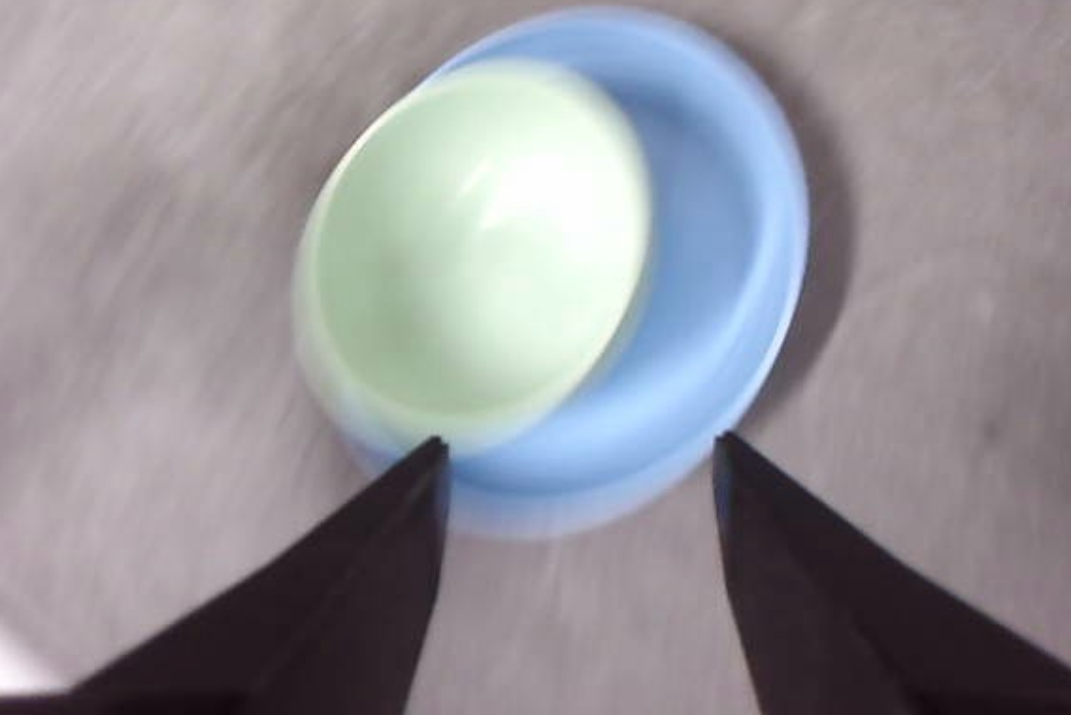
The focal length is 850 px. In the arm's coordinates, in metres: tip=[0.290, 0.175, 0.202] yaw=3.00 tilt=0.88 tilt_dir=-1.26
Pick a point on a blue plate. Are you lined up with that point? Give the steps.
Blue plate: at (626, 436)
Going straight down, the gripper lands at: (834, 548)
Error right in the image ≈ -0.066 m
Error up in the image ≈ 0.038 m
Image right, in the arm's axes = (cos(yaw), sin(yaw)) = (cos(3.00), sin(3.00)) = (-0.990, 0.141)
Image up, in the arm's axes = (-sin(yaw), cos(yaw)) = (-0.141, -0.990)
Move = error right × image right + error up × image up = -0.066 × (-0.990, 0.141) + 0.038 × (-0.141, -0.990) = (0.060, -0.047) m
Goal = tip + move = (0.290, 0.175) + (0.060, -0.047) = (0.350, 0.128) m
Distance to move = √(0.060² + (-0.047)²) = 0.076 m
Lined up (within 0.02 m)? 0.076 ≥ 0.02, so no
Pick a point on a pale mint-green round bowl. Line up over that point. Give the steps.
Pale mint-green round bowl: at (476, 242)
Going straight down, the gripper lands at: (834, 548)
Error right in the image ≈ -0.126 m
Error up in the image ≈ 0.120 m
Image right, in the arm's axes = (cos(yaw), sin(yaw)) = (cos(3.00), sin(3.00)) = (-0.990, 0.141)
Image up, in the arm's axes = (-sin(yaw), cos(yaw)) = (-0.141, -0.990)
Move = error right × image right + error up × image up = -0.126 × (-0.990, 0.141) + 0.120 × (-0.141, -0.990) = (0.108, -0.137) m
Goal = tip + move = (0.290, 0.175) + (0.108, -0.137) = (0.398, 0.038) m
Distance to move = √(0.108² + (-0.137)²) = 0.174 m
Lined up to begin with (within 0.02 m)? 0.174 ≥ 0.02, so no
